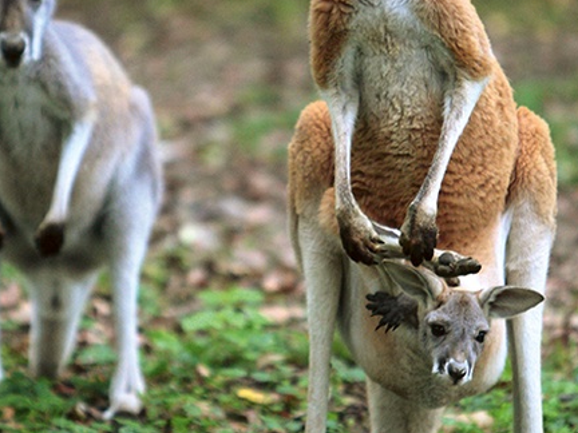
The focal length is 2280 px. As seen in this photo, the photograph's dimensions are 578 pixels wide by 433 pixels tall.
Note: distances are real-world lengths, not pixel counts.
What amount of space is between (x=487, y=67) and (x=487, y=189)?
1.31ft

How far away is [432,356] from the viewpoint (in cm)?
639

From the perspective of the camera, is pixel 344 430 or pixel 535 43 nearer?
pixel 344 430

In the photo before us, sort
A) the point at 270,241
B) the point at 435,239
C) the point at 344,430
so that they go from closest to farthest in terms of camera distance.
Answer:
the point at 435,239
the point at 344,430
the point at 270,241

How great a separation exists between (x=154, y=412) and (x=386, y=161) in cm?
257

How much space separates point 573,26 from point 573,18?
299mm

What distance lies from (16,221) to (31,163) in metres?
0.36

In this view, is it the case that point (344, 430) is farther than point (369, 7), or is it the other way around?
point (344, 430)

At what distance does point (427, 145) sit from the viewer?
6798mm

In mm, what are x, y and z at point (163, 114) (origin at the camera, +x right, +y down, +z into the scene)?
(-979, -801, 17798)

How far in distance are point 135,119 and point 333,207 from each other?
361 cm

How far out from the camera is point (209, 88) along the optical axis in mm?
18519

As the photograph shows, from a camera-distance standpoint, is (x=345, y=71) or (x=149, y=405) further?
(x=149, y=405)

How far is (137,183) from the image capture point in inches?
398

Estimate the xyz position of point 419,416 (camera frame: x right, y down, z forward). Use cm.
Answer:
(42, 64, 726)

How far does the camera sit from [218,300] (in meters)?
10.6

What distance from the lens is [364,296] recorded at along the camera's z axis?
23.1 ft

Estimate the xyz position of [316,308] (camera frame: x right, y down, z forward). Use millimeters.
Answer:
(87, 291, 7230)

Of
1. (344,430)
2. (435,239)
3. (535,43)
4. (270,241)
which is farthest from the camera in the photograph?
(535,43)

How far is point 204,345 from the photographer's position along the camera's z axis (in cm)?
1041

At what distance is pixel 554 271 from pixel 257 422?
13.5ft

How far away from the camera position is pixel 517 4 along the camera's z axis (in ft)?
67.8

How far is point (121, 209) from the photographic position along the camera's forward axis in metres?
9.90
